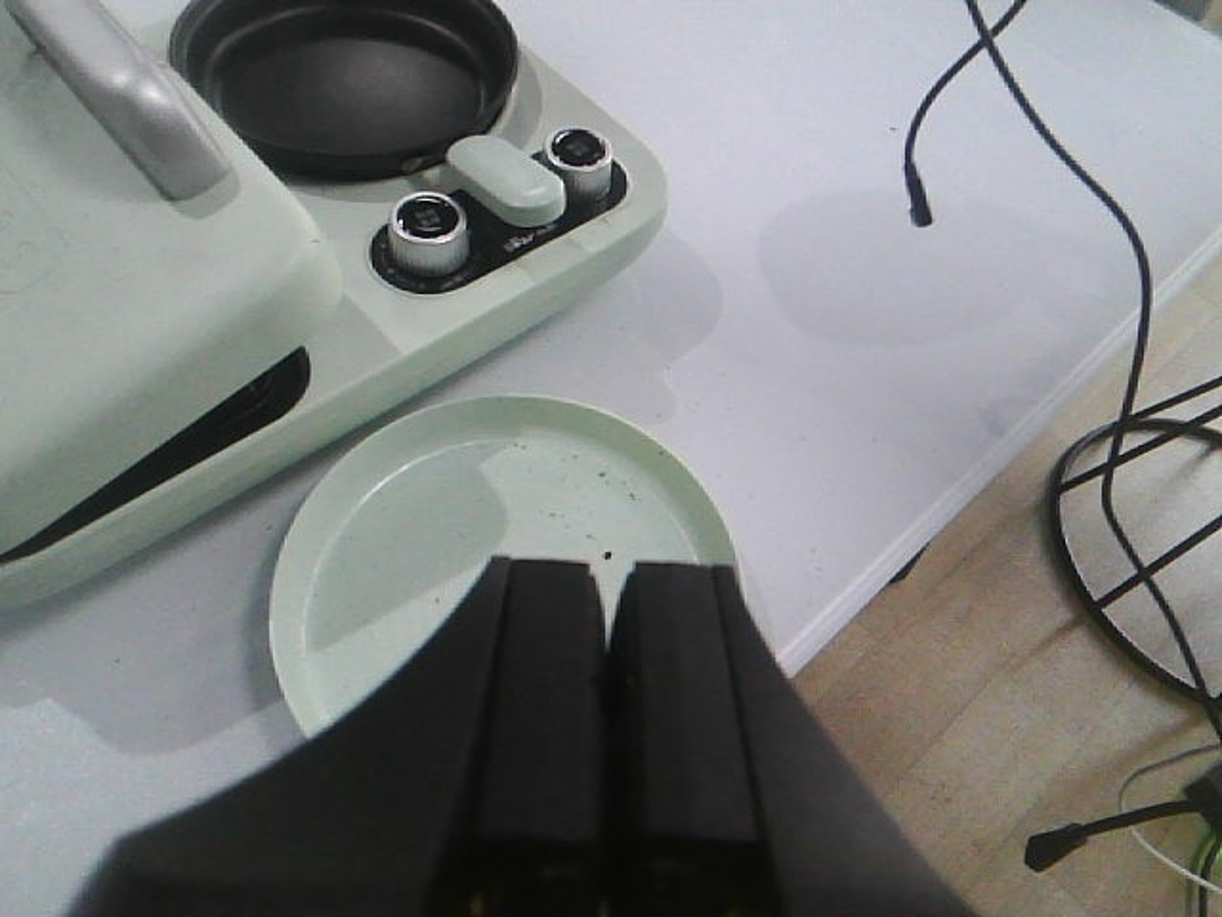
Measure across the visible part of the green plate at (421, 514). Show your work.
Real size ≈ 17.8 cm
Edges: (271, 604), (683, 466)
Size in pixels = √((683 - 271)² + (604 - 466)²) = 434 px
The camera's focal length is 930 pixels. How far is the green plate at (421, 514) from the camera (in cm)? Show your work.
Distance = focal length · real size / size in pixels = 930 · 17.8 / 434 = 38.1 cm
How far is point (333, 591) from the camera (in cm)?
37.7
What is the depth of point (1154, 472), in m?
1.476
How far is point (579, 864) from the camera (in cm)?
6.9
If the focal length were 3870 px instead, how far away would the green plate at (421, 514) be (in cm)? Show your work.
Distance = focal length · real size / size in pixels = 3870 · 17.8 / 434 = 158.7 cm
